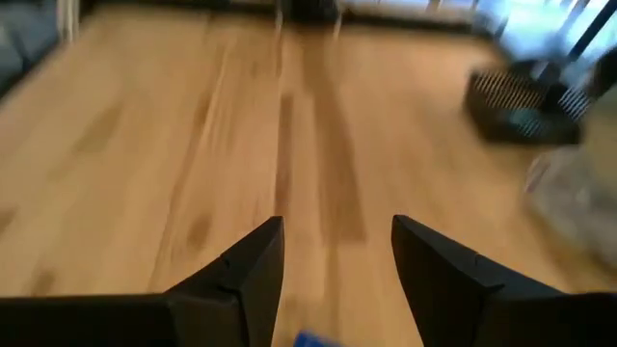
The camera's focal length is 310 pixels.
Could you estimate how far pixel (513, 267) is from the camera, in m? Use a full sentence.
From the viewpoint of this photo, pixel (513, 267) is 0.287 metres away.
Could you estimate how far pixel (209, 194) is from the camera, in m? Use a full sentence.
From the viewpoint of this photo, pixel (209, 194) is 0.307 metres away.
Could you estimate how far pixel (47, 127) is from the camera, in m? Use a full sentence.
From the viewpoint of this photo, pixel (47, 127) is 0.345 metres away.
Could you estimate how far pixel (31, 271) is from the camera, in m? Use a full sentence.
From the viewpoint of this photo, pixel (31, 271) is 0.239 metres away.
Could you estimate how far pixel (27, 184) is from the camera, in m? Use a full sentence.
From the viewpoint of this photo, pixel (27, 184) is 0.291 metres away.
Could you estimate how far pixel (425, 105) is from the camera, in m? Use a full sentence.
From the viewpoint of this photo, pixel (425, 105) is 0.457 metres away.
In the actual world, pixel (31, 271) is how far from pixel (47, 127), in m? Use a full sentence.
The vector from pixel (31, 271) to pixel (47, 127) has a length of 0.183 metres.
